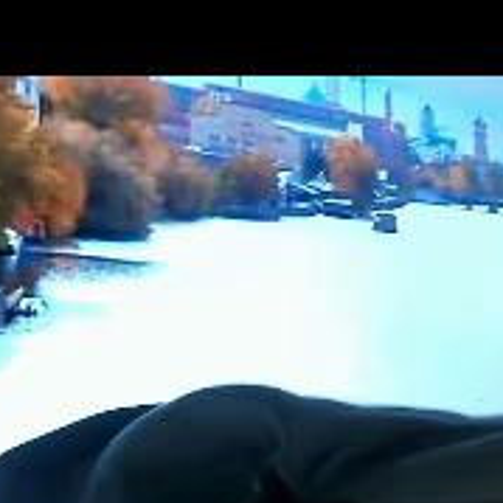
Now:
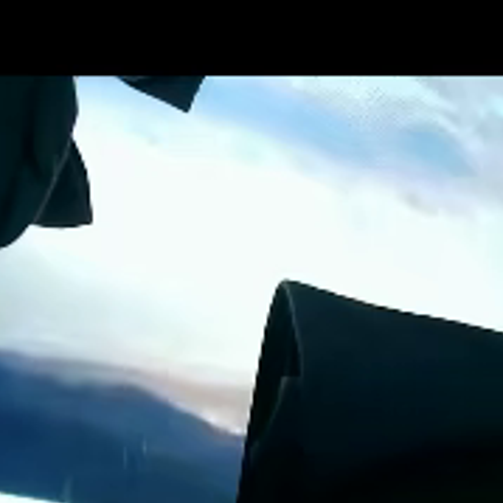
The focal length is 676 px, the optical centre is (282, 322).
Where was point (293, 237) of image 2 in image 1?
out of view
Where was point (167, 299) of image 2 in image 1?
out of view
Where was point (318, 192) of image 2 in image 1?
out of view
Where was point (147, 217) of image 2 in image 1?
out of view
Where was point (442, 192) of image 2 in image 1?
out of view
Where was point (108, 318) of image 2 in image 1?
out of view
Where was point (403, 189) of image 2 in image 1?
out of view
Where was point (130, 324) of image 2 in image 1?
out of view
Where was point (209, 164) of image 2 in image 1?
out of view
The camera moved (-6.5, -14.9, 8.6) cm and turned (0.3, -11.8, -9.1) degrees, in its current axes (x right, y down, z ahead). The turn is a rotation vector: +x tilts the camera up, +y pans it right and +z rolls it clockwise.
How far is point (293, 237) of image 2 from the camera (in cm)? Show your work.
Same point in image 1: out of view, so can't triangulate
Estimated depth ~ 27.3 cm
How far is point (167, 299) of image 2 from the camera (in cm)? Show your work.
Same point in image 1: out of view, so can't triangulate
Estimated depth ~ 26.5 cm
